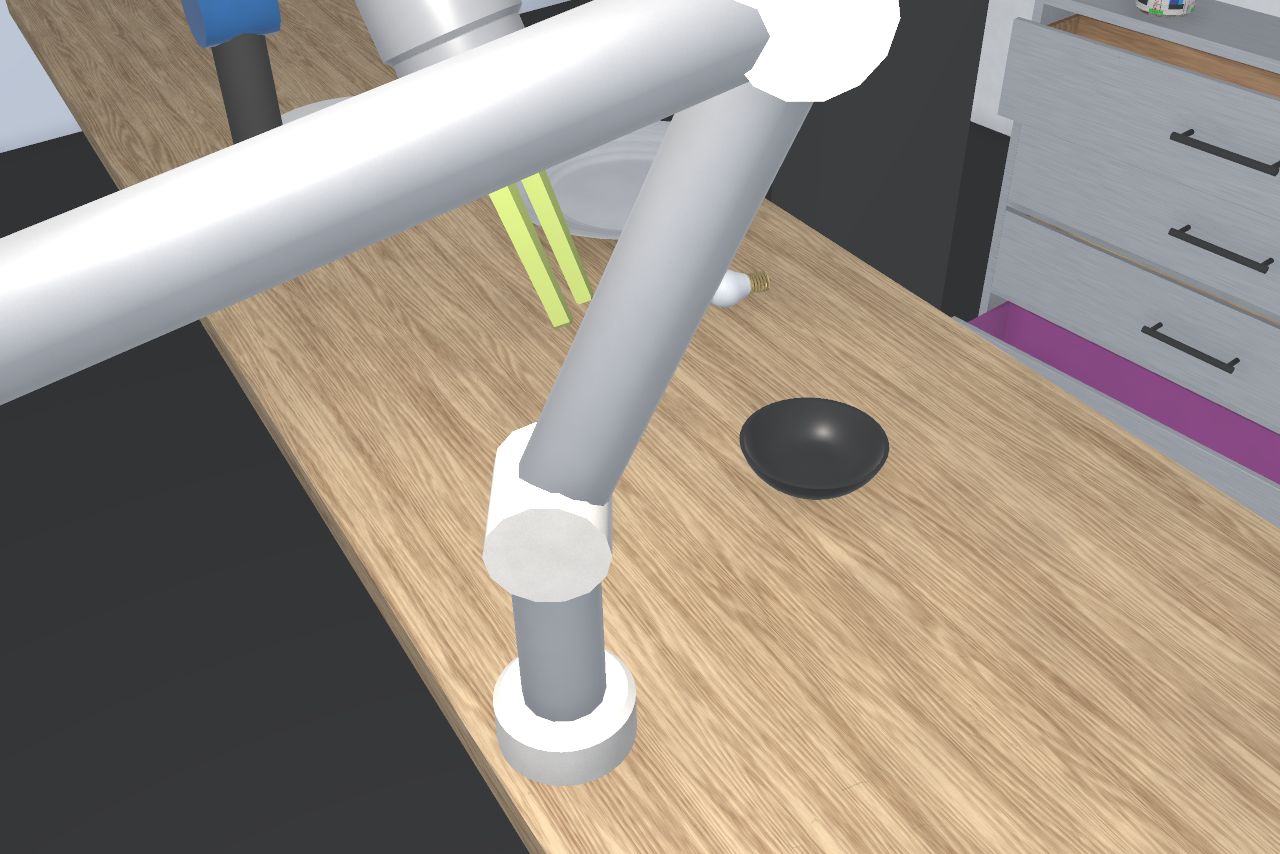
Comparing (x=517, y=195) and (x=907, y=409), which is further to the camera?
(x=907, y=409)

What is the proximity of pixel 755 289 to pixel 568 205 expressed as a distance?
0.23 meters

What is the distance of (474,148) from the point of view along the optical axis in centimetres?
36.8

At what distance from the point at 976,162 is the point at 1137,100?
5.435 ft

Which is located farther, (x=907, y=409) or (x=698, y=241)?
(x=907, y=409)

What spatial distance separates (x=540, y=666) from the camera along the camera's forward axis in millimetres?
589

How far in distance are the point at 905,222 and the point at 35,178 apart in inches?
93.49

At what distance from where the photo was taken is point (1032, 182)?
1.95 m

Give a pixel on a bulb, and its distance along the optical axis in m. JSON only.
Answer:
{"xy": [739, 287], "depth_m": 0.970}

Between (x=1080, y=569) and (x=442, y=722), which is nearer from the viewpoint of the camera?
(x=1080, y=569)

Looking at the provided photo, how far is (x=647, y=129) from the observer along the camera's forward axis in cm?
122.0

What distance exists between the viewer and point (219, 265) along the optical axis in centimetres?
35.1

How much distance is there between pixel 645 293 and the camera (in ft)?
1.52

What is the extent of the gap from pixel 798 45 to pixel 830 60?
0.01 metres

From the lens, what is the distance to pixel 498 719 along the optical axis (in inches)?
24.31

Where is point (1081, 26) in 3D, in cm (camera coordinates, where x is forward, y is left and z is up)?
(187.4, -67.7, 61.4)

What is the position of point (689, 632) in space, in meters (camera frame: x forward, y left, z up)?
(0.705, -0.029, -0.119)

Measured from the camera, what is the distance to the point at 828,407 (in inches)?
32.86
